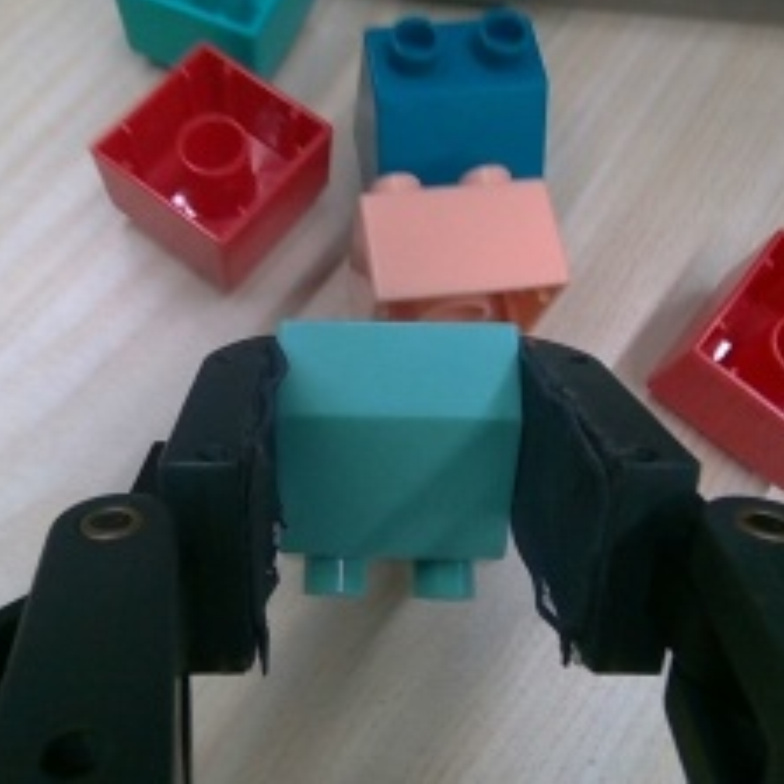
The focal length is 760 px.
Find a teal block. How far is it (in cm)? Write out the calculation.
Location: (397, 432)
Edges: (399, 323), (399, 558)
Size in pixels = 558 - 323 = 235 px
Real size: about 2.9 cm
Depth = focal length * real size / size in pixels = 760 * 2.9 / 235 = 9.4 cm
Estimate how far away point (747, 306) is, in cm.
13.9
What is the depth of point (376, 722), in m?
0.13
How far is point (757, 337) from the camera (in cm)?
13.2
